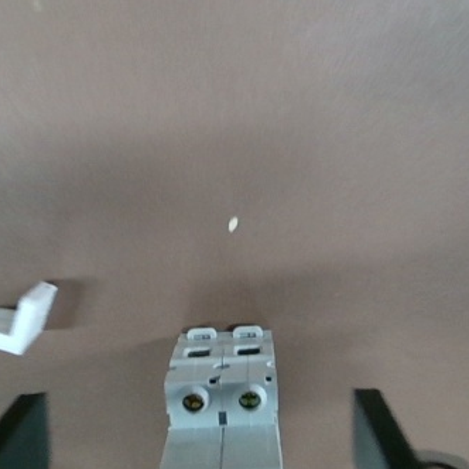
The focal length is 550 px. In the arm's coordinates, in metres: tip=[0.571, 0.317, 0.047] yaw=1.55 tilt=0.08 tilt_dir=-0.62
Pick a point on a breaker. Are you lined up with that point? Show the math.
Breaker: pixel (221, 448)
Going straight down, the gripper lands at: (201, 395)
Offset right in the picture ~ 0.006 m
Offset up in the picture ~ -0.012 m
Picture right, in the arm's axes = (cos(yaw), sin(yaw)) = (cos(1.55), sin(1.55)) = (0.021, 1.000)
Picture up, in the arm's axes = (-sin(yaw), cos(yaw)) = (-1.000, 0.021)
Move = offset right * picture right + offset up * picture up = 0.006 * (0.021, 1.000) + (-0.012) * (-1.000, 0.021) = (0.012, 0.006) m
New position = tip + move = (0.571, 0.317) + (0.012, 0.006) = (0.583, 0.323) m
Length of the move = sqrt(0.012**2 + 0.006**2) = 0.013 m
Lined up (within 0.02 m)? 0.013 < 0.02, so yes
